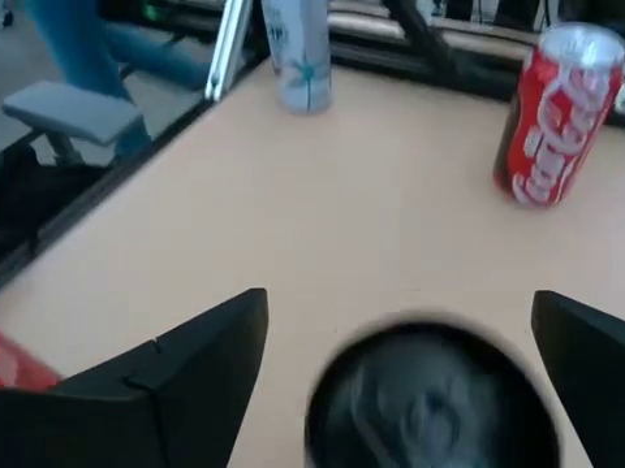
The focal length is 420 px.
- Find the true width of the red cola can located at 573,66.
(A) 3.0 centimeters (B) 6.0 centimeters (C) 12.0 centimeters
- (B)
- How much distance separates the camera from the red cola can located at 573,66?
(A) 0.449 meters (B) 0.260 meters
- (B)
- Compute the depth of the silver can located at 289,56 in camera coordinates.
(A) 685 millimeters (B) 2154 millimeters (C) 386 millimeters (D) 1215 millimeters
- (C)
